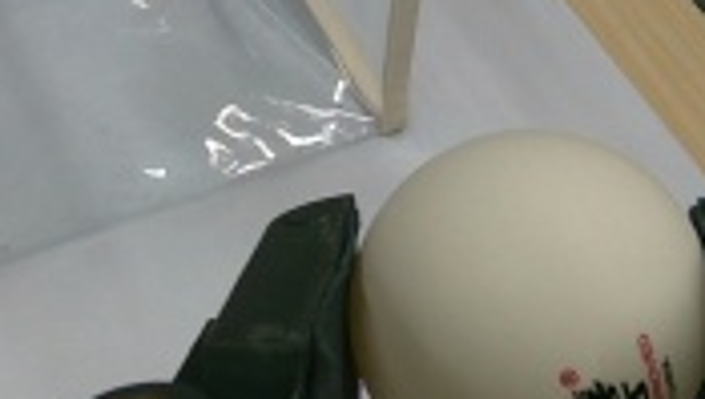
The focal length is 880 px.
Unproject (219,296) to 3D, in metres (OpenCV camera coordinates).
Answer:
(-0.043, 0.032, 0.299)

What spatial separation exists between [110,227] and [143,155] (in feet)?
0.104

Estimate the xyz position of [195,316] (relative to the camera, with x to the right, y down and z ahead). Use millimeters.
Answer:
(-50, 38, 294)

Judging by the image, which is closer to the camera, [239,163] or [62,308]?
[62,308]

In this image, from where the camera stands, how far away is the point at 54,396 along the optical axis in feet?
0.893

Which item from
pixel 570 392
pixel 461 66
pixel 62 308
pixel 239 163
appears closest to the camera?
pixel 570 392

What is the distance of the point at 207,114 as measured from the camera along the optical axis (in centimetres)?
34.1

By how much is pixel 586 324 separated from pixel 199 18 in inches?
12.67

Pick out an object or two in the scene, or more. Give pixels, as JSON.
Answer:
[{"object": "white ping-pong ball", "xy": [529, 312]}]

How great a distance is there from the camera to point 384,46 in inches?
13.76

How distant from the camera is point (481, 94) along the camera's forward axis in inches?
14.64

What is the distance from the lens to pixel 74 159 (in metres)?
0.320

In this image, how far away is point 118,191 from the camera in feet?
1.035

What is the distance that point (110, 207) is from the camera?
0.311 meters

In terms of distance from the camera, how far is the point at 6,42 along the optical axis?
1.124 feet

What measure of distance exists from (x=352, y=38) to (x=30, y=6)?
12.4 centimetres

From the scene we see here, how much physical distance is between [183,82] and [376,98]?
7.5cm
